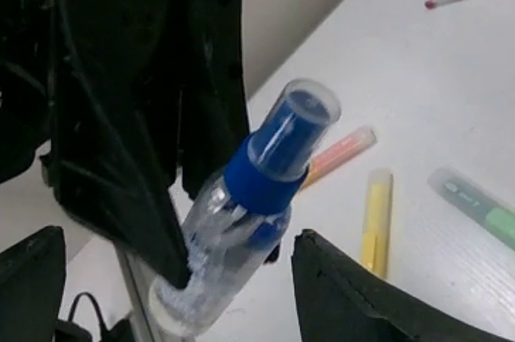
### Depth to the yellow marker, please. In mm, please. Reply in plain English.
From the viewpoint of this photo, the yellow marker is 541 mm away.

### Right or left: which way to slide the gripper toward the yellow marker? Reply in plain English.
Relative to the end effector, the yellow marker falls on the right.

